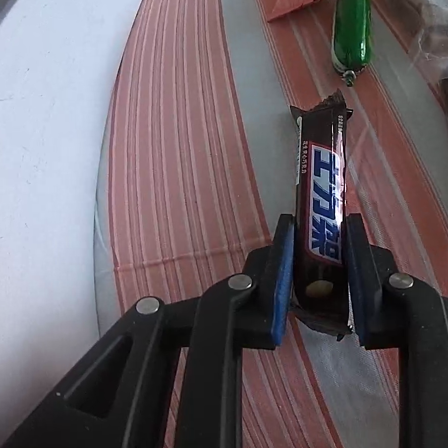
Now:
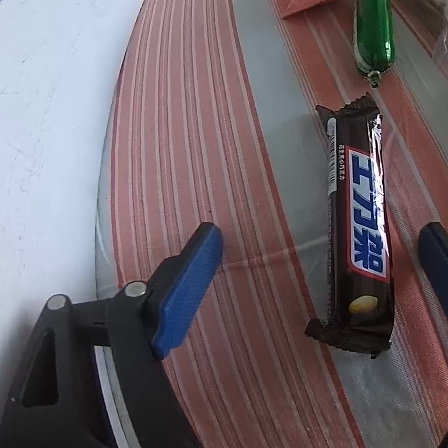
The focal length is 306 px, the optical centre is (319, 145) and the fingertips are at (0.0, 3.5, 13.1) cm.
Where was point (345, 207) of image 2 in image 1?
[306, 198]
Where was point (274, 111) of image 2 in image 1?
[256, 109]
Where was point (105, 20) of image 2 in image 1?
[102, 27]
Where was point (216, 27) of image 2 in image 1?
[206, 31]
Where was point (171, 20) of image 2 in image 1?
[165, 25]
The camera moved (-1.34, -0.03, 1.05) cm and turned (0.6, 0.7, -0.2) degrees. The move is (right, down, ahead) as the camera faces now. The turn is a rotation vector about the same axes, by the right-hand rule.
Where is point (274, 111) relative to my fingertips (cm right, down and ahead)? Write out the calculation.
Match in image 1: (256, 109)
Lens distortion: small
With the camera's turn undone = (256, 109) rotated by (-0.6, -0.7, 0.2) degrees = (252, 112)
Parallax in x = 252 − 274 = -22 px
Pixels from centre = 252 − 319 = -67 px
Depth = (focal length × move right − pixels from centre × move ahead) / parallax = (306 × (-1.34) − (-67) × 1.05) / (-22) = (-410.04 − (-70.35)) / (-22) = -339.69 / (-22) = 15.4 cm
Right of the camera = (x − centre x) × depth / focal length = (274 − 319) × 15.4 / 306 = -2.3 cm
Down from the camera = (y − centre y) × depth / focal length = (111 − 145) × 15.4 / 306 = -1.7 cm
From the fingertips = (right, down, depth) − fingertips = (-2.3, -1.7, 15.4) − (0.0, 3.5, 13.1) = (-2.3, -5.2, 2.3) cm
Would closing now pinch that exact spot? no
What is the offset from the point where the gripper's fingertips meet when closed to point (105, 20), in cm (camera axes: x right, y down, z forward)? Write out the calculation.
Match in image 1: (102, 27)
Lens distortion: too large to triangulate
Depth ≈ 14.9 cm
Right of the camera ≈ -13.9 cm
Down from the camera ≈ -8.1 cm
From the fingertips = (right, down, depth) − fingertips = (-13.9, -8.1, 14.9) − (0.0, 3.5, 13.1) = (-13.9, -11.6, 1.8) cm
Would closing now pinch that exact spot? no
